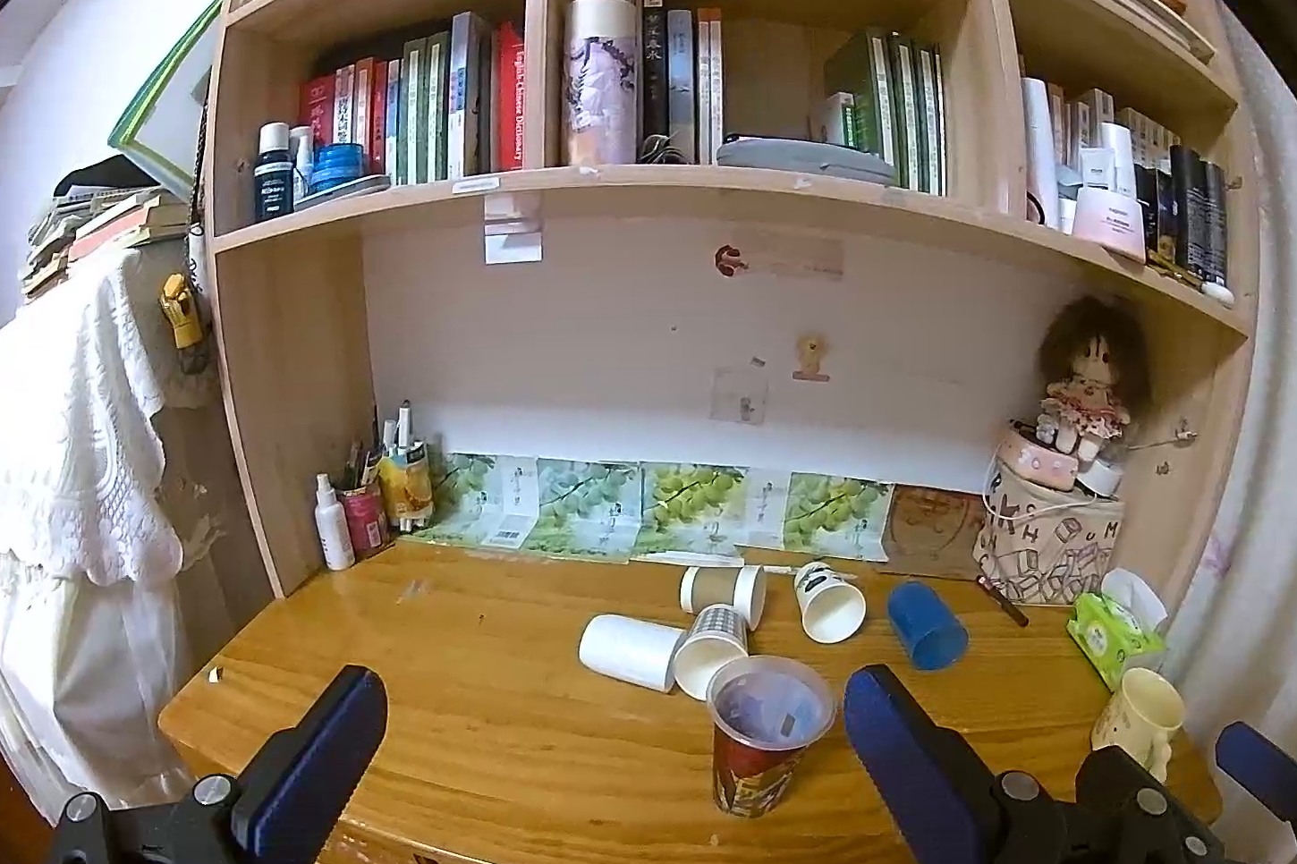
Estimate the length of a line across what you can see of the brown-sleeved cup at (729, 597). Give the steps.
True size: about 9.1 cm
Opposite edges: (680, 597), (764, 597)
Size in pixels = 764 - 680 = 84 px
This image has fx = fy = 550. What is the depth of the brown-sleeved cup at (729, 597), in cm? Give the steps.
Depth = focal length * true size / size in pixels = 550 * 9.1 / 84 = 59.6 cm
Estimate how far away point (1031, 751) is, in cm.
37.5
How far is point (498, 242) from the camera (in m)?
0.669
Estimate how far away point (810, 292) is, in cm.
62.3
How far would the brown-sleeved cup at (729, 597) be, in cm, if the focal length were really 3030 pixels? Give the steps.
Depth = focal length * true size / size in pixels = 3030 * 9.1 / 84 = 328.2 cm
